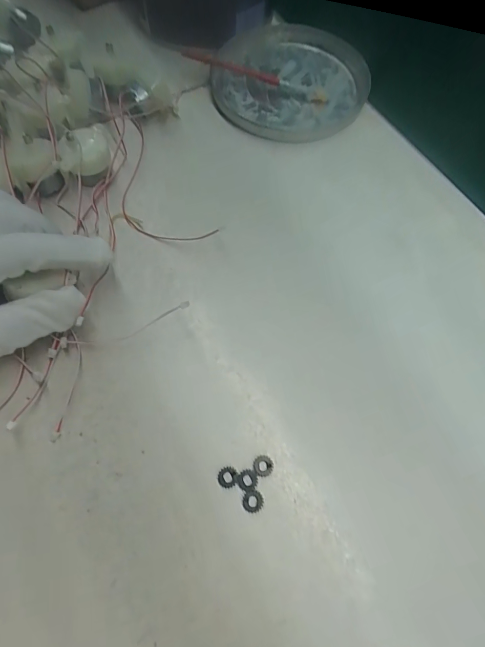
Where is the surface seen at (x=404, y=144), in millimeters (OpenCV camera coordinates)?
(123, -135, 277)

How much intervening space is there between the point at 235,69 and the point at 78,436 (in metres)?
0.333

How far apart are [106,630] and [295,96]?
0.385 metres

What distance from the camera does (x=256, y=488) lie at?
189 mm

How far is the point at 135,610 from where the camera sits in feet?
0.544

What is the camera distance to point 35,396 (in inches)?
7.95

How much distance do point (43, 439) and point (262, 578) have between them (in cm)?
13.1

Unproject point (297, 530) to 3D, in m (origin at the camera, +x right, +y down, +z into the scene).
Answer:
(0.027, 0.104, 0.183)

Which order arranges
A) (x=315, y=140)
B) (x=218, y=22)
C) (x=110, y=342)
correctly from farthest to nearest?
1. (x=218, y=22)
2. (x=315, y=140)
3. (x=110, y=342)

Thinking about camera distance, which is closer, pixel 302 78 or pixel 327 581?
pixel 327 581

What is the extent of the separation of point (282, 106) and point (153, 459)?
0.297m

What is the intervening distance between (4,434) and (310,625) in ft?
0.584

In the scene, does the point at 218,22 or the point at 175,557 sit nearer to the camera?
the point at 175,557

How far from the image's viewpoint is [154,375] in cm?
21.6

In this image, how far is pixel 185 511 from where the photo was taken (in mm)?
185

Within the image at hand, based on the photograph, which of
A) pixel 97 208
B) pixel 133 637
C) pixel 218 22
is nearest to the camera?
pixel 133 637

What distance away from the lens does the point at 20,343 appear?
0.192 metres

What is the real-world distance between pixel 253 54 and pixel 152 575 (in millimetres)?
416

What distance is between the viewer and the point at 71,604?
0.542 feet

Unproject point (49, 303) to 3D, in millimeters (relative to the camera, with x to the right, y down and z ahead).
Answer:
(-102, -11, 194)

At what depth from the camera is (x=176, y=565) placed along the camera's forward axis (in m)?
0.175

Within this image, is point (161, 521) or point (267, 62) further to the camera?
point (267, 62)

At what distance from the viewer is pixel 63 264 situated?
196 millimetres
